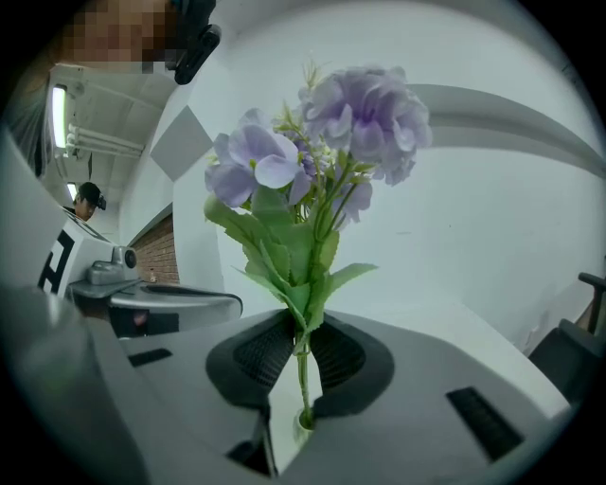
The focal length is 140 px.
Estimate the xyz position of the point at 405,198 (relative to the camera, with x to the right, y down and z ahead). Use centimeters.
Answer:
(37.6, -15.5, 45.2)

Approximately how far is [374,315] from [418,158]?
642 mm

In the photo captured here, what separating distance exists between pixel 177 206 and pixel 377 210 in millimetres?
958

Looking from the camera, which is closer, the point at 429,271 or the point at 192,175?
the point at 429,271

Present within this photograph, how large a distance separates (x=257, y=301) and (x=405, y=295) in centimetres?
59.8

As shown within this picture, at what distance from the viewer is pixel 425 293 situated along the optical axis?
16.86 inches

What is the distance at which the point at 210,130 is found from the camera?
0.440 metres

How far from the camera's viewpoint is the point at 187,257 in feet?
1.877

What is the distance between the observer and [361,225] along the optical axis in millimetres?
512

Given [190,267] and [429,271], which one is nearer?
[429,271]

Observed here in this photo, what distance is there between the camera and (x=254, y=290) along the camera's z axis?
22.35 inches

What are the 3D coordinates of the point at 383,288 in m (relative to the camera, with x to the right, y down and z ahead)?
(0.299, 0.181, 0.485)

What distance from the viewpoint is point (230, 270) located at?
19.95 inches

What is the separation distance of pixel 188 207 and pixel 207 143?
30.6cm

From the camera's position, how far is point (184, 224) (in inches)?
22.68

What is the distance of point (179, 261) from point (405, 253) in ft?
3.392

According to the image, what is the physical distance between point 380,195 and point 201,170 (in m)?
0.755

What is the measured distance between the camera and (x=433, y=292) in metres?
0.418

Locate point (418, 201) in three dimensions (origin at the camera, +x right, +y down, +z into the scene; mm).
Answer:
(421, -145, 436)

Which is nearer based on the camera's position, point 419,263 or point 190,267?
point 419,263

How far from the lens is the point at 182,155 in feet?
1.728
